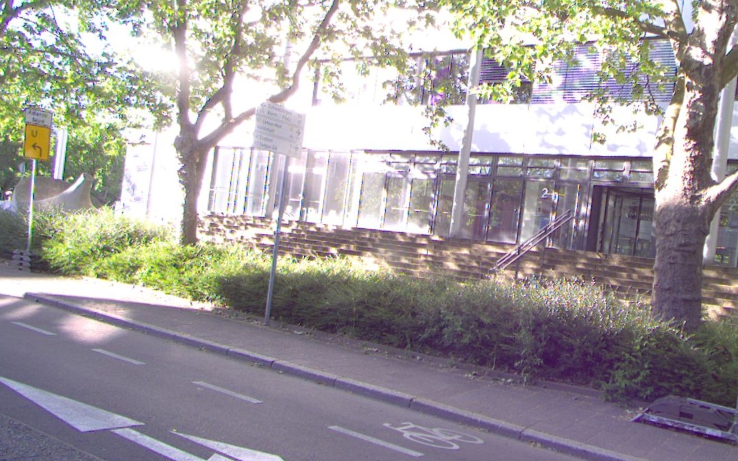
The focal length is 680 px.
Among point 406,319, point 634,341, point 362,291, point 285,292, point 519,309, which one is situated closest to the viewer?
point 634,341

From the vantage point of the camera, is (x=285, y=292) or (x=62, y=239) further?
(x=62, y=239)

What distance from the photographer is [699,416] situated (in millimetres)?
6652

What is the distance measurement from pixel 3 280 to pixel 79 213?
205 inches

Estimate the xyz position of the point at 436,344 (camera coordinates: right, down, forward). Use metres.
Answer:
(0.99, 1.59, 9.71)

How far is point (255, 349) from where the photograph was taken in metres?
9.58

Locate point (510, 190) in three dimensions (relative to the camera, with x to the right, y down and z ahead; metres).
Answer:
(7.93, -2.14, 37.00)

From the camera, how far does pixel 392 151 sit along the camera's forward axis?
27.2 metres

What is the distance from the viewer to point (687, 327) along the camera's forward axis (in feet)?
26.1

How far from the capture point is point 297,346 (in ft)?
32.8

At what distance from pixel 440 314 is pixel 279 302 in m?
3.23

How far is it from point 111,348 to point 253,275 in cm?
408

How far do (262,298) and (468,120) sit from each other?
10.5 meters

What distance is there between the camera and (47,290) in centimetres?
1367

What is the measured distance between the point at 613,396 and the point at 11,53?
1927 centimetres

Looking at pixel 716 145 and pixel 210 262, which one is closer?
pixel 716 145

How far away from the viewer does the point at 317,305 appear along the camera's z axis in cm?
1138

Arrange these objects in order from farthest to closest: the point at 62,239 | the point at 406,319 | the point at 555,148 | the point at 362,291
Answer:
1. the point at 555,148
2. the point at 62,239
3. the point at 362,291
4. the point at 406,319

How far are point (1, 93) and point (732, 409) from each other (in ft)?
74.8

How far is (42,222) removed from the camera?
682 inches

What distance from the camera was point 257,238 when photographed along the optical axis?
23.6m

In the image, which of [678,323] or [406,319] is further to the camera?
[406,319]

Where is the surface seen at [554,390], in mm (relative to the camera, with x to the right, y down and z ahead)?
(2360, 1960, 8319)
